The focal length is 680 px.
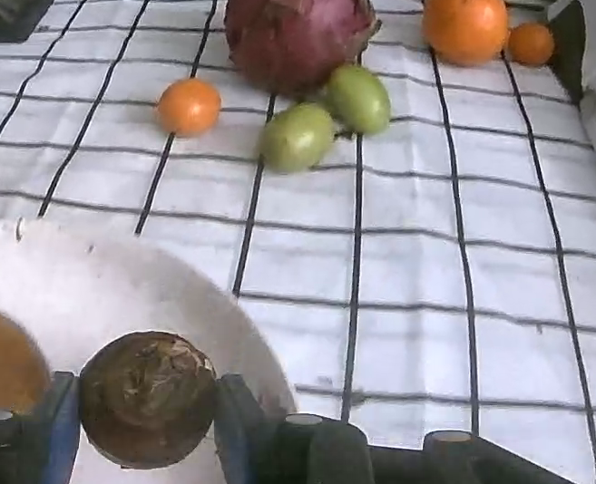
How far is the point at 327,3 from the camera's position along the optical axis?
318mm

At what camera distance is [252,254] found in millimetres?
285

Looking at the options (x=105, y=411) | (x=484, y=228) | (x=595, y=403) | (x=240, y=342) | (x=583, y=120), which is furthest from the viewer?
(x=583, y=120)

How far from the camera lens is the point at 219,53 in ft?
1.27

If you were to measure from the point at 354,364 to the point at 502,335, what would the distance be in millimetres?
62

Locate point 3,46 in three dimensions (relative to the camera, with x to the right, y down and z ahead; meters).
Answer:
(-0.184, -0.126, 0.392)

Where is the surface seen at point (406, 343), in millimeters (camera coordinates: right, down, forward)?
(42, 38, 254)

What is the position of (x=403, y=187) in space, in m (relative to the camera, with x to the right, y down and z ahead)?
(0.049, -0.025, 0.313)

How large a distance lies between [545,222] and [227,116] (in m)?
0.17

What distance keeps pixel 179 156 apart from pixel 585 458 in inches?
8.93

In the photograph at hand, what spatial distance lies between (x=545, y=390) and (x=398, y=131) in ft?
0.51

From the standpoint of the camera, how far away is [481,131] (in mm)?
345

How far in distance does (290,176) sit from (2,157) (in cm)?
14.6

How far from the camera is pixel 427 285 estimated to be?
275 millimetres

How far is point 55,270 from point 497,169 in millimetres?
212

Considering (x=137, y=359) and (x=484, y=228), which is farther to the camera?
(x=484, y=228)

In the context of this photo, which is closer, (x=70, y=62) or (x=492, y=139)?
(x=492, y=139)

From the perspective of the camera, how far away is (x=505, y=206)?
1.013ft

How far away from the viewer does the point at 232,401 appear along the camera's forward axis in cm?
12.2

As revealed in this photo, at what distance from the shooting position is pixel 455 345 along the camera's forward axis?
254 millimetres

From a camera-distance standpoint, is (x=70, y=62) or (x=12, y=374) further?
(x=70, y=62)

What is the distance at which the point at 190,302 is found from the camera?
23.2 centimetres

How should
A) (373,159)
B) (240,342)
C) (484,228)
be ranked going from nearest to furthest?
(240,342)
(484,228)
(373,159)
